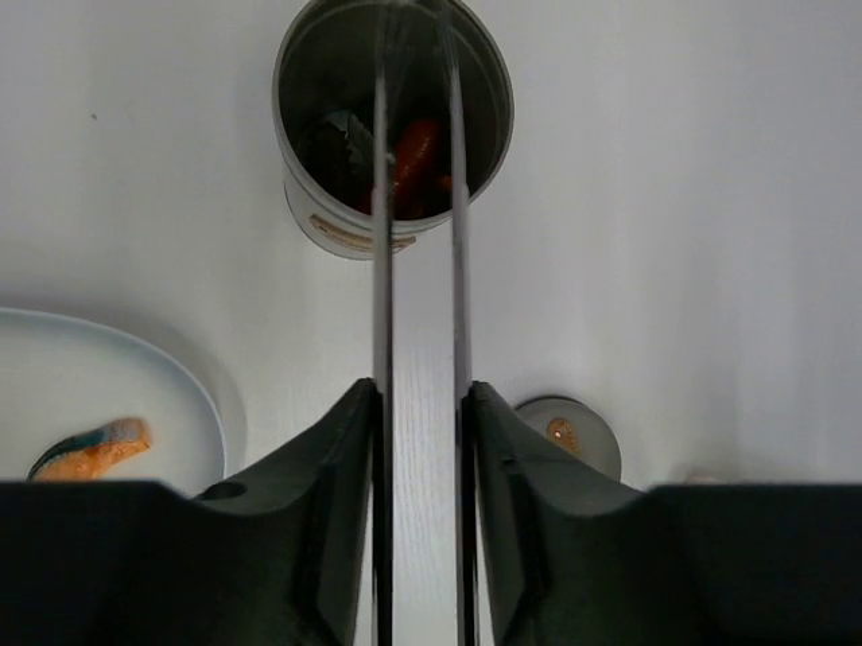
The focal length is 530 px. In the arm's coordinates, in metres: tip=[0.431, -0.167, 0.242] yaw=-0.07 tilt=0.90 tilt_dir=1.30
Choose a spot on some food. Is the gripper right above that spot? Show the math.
Food: pixel (88, 454)
Spot straight below the gripper: (349, 358)
Error right in the image ~ -0.160 m
Error up in the image ~ -0.058 m
Image right, in the arm's axes = (cos(yaw), sin(yaw)) = (cos(-0.07), sin(-0.07)) = (0.998, -0.070)
Image up, in the arm's axes = (-sin(yaw), cos(yaw)) = (0.070, 0.998)
Move = error right * image right + error up * image up = -0.160 * (0.998, -0.070) + (-0.058) * (0.070, 0.998) = (-0.164, -0.047) m
Goal = tip + move = (0.431, -0.167) + (-0.164, -0.047) = (0.267, -0.214) m
Length of the move = sqrt((-0.164)**2 + (-0.047)**2) = 0.171 m
Lined up (within 0.02 m)? 0.171 >= 0.02, so no
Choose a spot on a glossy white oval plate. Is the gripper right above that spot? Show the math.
Glossy white oval plate: pixel (76, 376)
Spot straight below the gripper: (349, 358)
Error right in the image ~ -0.170 m
Error up in the image ~ -0.011 m
Image right, in the arm's axes = (cos(yaw), sin(yaw)) = (cos(-0.07), sin(-0.07)) = (0.998, -0.070)
Image up, in the arm's axes = (-sin(yaw), cos(yaw)) = (0.070, 0.998)
Move = error right * image right + error up * image up = -0.170 * (0.998, -0.070) + (-0.011) * (0.070, 0.998) = (-0.170, 0.001) m
Goal = tip + move = (0.431, -0.167) + (-0.170, 0.001) = (0.261, -0.166) m
Length of the move = sqrt((-0.170)**2 + 0.001**2) = 0.170 m
Lined up (within 0.02 m)? 0.170 >= 0.02, so no
